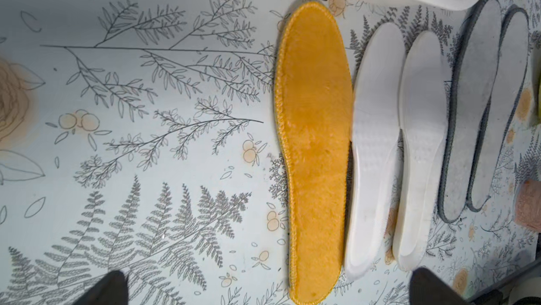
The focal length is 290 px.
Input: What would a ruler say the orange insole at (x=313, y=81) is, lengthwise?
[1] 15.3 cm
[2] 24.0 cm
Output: 2
